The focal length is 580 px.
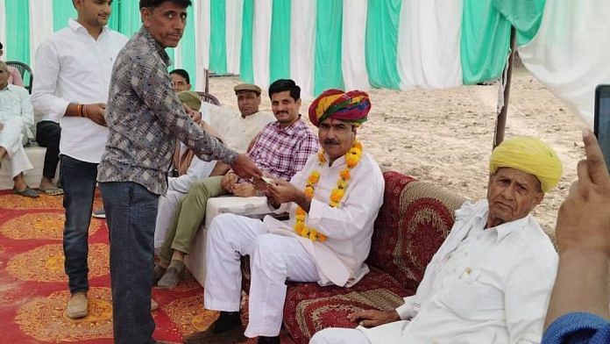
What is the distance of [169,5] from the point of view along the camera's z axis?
7.49 feet

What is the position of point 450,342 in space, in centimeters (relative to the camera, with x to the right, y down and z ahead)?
(48, 56, 191)

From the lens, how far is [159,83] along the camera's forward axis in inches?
89.7

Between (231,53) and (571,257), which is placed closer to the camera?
(571,257)

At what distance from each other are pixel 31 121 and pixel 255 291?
4.42 metres

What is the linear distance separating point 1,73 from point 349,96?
180 inches

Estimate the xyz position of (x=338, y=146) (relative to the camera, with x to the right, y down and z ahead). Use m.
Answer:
(0.17, -0.13, 2.85)

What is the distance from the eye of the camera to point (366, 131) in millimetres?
10711

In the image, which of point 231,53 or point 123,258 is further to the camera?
point 231,53

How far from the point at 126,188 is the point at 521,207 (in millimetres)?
1546

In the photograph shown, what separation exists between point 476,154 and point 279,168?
5.81 meters

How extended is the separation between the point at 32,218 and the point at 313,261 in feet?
11.0

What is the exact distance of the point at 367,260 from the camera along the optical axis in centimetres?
308

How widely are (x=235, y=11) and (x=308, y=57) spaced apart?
1.70 metres

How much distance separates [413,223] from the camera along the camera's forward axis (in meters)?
2.73

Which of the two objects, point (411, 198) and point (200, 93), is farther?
point (200, 93)

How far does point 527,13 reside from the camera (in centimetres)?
263

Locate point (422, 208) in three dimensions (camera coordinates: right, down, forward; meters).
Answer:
(0.55, 0.17, 2.70)

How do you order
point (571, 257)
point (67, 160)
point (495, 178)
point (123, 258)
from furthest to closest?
point (67, 160) > point (123, 258) > point (495, 178) > point (571, 257)

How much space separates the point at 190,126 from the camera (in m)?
2.38

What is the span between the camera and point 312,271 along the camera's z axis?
110 inches

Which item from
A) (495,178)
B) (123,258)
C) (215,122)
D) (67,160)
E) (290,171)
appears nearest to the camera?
(495,178)

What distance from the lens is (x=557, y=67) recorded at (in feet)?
8.14
